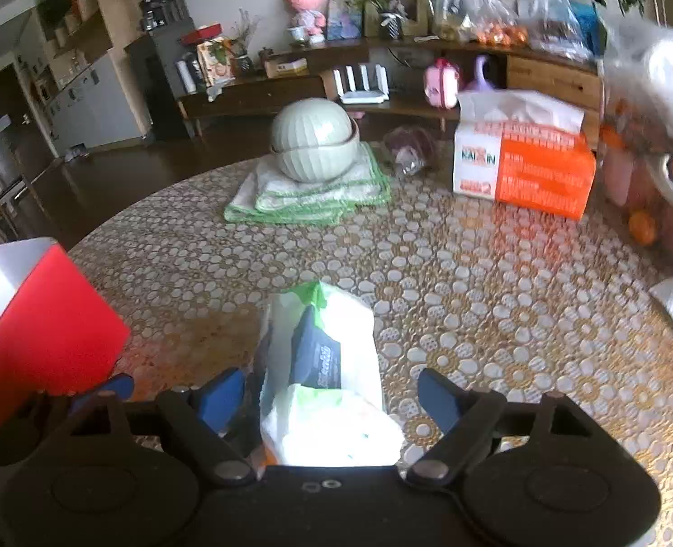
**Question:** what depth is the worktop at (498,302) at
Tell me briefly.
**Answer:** 8.1 inches or so.

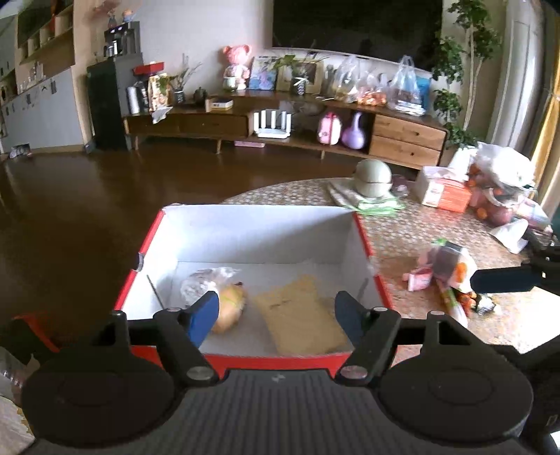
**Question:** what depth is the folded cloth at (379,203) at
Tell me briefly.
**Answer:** 21.2 inches or so.

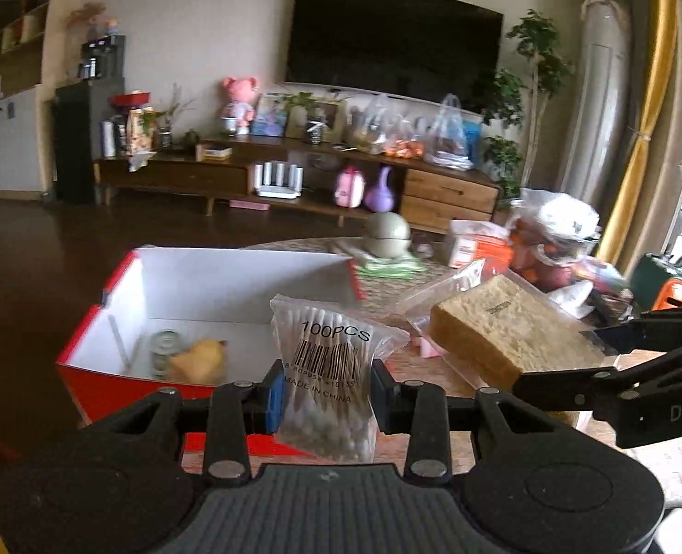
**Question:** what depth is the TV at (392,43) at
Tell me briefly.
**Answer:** 60.1 inches or so.

